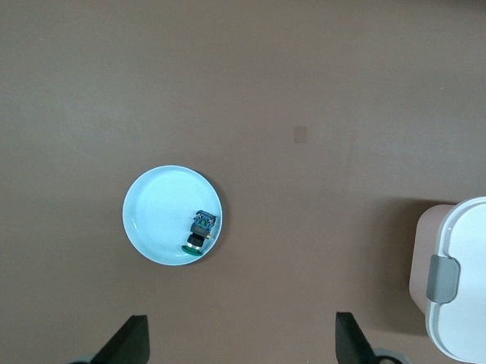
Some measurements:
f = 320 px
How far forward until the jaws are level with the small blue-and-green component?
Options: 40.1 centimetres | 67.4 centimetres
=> 40.1 centimetres
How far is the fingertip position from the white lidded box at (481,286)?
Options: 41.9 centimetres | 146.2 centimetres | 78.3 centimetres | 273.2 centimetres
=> 41.9 centimetres
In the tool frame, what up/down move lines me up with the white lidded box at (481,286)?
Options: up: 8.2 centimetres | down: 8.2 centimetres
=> down: 8.2 centimetres
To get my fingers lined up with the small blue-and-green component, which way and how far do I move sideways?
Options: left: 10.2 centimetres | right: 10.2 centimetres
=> left: 10.2 centimetres
